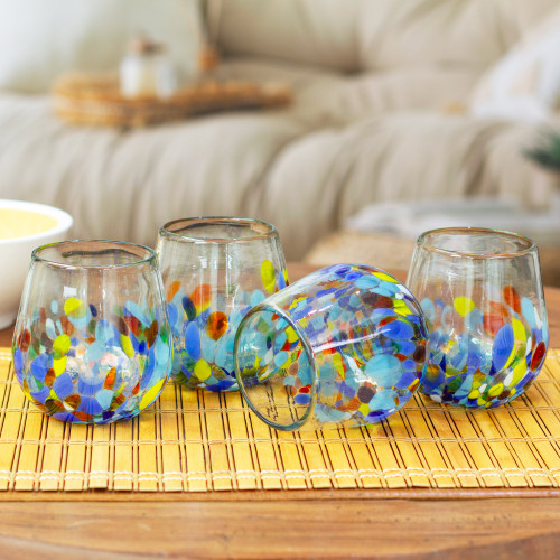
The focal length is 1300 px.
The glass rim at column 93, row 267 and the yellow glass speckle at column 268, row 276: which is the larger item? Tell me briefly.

Looks like the glass rim.

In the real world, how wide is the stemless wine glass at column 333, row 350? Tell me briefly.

My estimate is 9.0 centimetres.

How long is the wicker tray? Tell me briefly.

My estimate is 38.8 centimetres.

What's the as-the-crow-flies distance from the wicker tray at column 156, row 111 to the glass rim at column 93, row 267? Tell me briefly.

Estimated: 142.3 centimetres.

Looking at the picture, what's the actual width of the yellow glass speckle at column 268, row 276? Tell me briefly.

Close to 0.9 centimetres.

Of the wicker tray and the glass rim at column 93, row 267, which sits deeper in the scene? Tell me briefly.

The more distant is the wicker tray.

